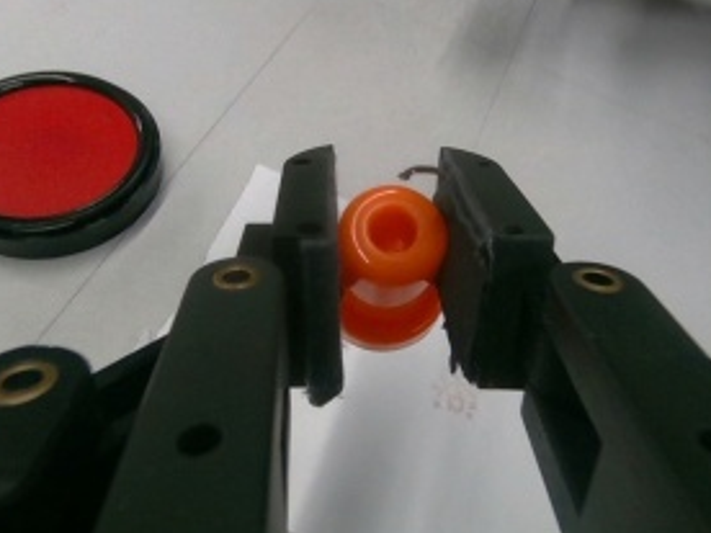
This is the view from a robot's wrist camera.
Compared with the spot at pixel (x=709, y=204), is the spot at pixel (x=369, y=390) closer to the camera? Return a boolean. true
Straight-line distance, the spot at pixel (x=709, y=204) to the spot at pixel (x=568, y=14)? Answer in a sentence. It's about 4.8 inches.
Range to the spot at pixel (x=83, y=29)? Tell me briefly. 8.6 inches, roughly.
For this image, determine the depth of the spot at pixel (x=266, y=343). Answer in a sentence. It's about 2.5 inches away.
